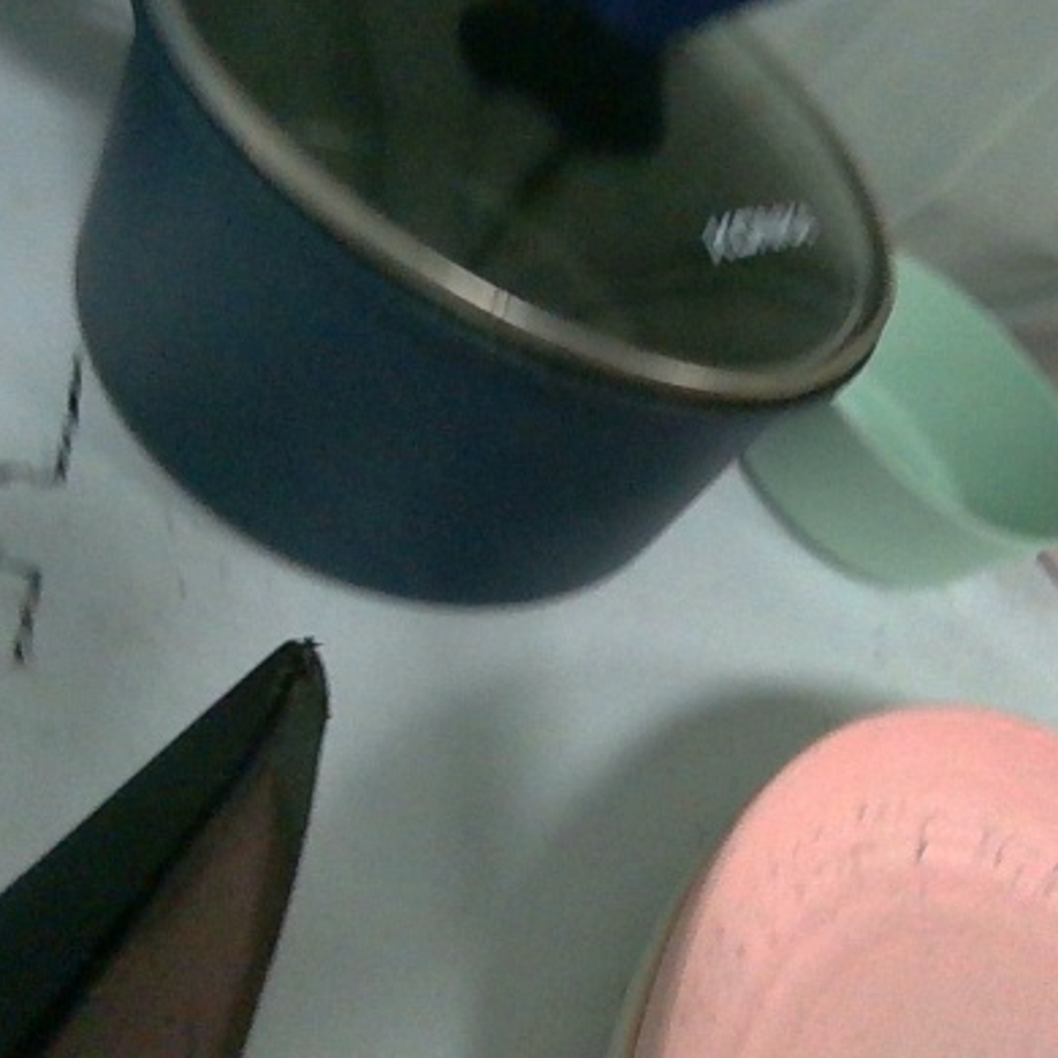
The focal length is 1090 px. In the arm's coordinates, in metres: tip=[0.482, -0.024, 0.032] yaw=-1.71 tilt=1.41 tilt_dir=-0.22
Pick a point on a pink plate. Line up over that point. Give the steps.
Pink plate: at (910, 902)
Going straight down, the gripper lands at: (264, 1047)
Error right in the picture ≈ 0.127 m
Error up in the picture ≈ 0.046 m
Picture right, in the arm's axes = (cos(yaw), sin(yaw)) = (cos(-1.71), sin(-1.71)) = (-0.139, -0.990)
Picture up, in the arm's axes = (-sin(yaw), cos(yaw)) = (0.990, -0.139)
Move = error right · picture right + error up · picture up = 0.127 · (-0.139, -0.990) + 0.046 · (0.990, -0.139) = (0.028, -0.132) m
New position = tip + move = (0.482, -0.024) + (0.028, -0.132) = (0.510, -0.156) m
Distance to move = √(0.028² + (-0.132)²) = 0.135 m
Lined up already (within 0.02 m)? 0.135 ≥ 0.02, so no
